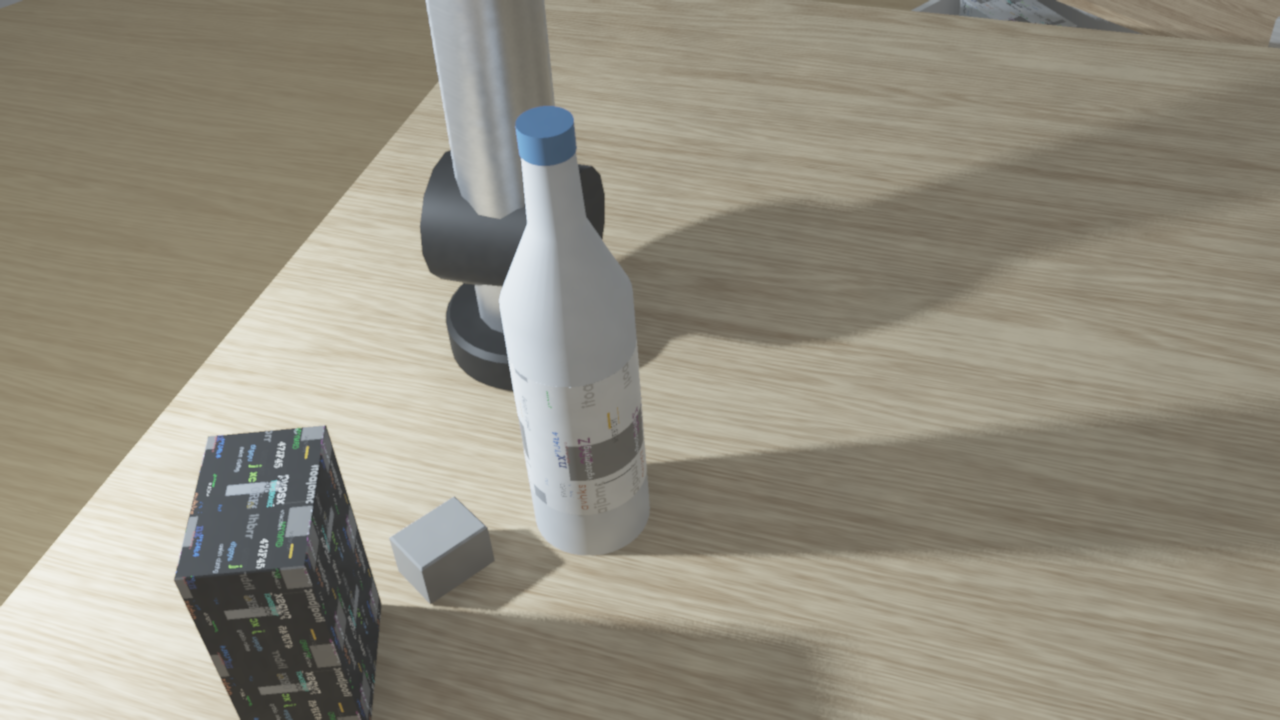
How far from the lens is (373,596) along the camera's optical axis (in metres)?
0.799

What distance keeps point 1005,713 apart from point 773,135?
0.610m

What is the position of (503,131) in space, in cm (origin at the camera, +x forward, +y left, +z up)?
(83.9, 8.7, 14.6)

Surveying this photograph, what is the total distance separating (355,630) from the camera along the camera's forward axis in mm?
741

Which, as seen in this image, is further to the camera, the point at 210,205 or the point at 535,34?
the point at 210,205

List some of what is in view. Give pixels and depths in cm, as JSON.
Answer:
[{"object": "box", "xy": [281, 578], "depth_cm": 64.7}]

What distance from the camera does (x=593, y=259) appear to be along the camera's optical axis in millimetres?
711

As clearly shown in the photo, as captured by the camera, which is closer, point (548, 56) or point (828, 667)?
point (828, 667)

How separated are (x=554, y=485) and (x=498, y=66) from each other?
0.261 meters

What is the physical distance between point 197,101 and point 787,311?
1.919 m

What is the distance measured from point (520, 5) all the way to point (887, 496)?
1.285ft

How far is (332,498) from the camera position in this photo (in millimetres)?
714

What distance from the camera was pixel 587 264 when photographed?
27.90 inches

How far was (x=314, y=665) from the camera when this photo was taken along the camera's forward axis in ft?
2.285

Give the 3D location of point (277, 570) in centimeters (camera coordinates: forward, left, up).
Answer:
(64.2, 17.8, -10.3)

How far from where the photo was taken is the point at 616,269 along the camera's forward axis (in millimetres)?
731

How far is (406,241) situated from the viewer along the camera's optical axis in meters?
1.103

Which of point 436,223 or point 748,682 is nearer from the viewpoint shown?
point 748,682
